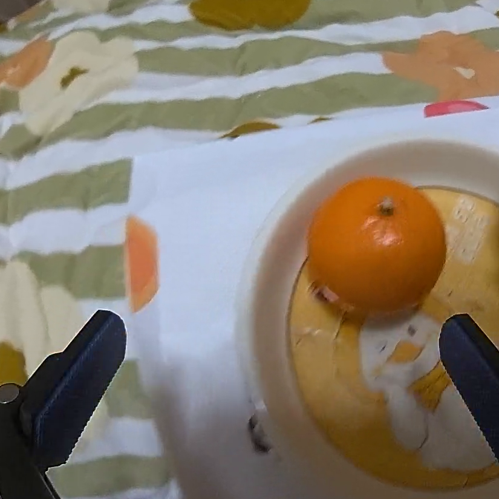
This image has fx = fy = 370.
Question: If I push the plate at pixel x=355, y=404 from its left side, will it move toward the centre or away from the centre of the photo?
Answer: away from the centre

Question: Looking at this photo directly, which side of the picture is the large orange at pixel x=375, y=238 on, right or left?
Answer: right

